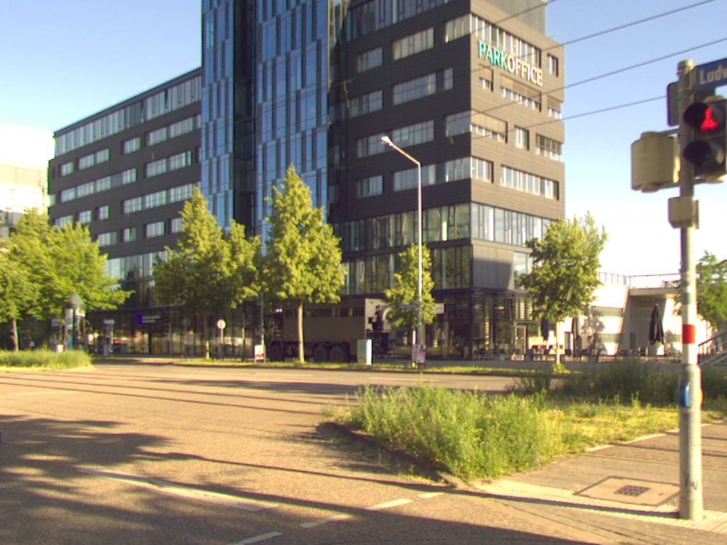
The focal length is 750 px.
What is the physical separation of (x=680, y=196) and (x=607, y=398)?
964cm

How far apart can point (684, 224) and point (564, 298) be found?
27434 millimetres

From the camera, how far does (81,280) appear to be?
63.7 m

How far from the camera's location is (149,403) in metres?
16.5

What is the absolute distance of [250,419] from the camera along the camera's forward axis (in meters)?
12.9

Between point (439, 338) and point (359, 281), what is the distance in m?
9.93

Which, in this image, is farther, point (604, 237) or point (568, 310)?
point (604, 237)

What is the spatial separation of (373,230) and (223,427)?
51.4m

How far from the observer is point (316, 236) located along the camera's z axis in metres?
42.8

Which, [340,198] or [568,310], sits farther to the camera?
[340,198]

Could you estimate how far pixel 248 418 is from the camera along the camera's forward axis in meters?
13.1

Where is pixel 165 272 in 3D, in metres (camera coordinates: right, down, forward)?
(-13.22, 0.06, 51.05)

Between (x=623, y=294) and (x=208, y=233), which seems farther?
(x=623, y=294)

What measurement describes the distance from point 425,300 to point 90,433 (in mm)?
26944

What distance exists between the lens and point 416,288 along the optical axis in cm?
3733

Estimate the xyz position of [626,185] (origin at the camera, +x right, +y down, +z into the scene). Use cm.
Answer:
(212, -69, 594)

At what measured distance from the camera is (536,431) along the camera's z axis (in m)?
7.71

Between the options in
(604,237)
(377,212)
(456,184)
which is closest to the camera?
(456,184)

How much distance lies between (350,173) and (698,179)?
183ft

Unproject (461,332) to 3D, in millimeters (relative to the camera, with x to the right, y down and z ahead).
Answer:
(8455, 5035, 63887)

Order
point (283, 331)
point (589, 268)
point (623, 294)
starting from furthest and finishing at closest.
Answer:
point (623, 294) > point (283, 331) > point (589, 268)

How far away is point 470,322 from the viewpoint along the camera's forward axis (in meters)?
51.3

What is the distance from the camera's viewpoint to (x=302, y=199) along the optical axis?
139 feet
